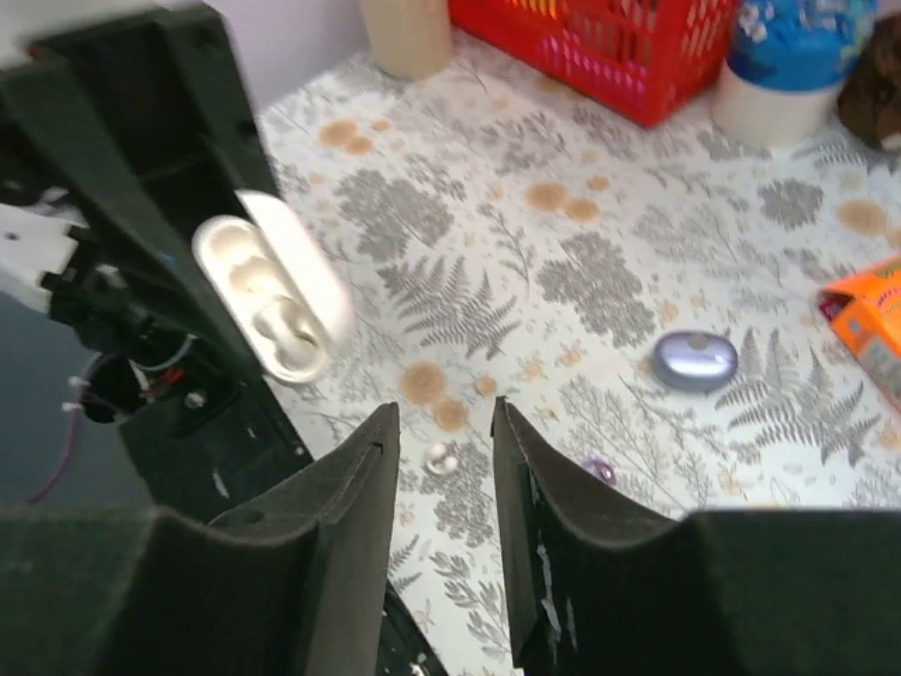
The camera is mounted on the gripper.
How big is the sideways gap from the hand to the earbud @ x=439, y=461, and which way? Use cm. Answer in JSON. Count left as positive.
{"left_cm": 0.8}
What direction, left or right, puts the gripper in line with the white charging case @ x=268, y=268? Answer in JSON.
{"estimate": "left"}
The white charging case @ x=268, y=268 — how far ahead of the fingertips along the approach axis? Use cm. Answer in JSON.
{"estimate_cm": 6.6}
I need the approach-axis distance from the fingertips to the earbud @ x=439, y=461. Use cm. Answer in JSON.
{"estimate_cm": 13.7}
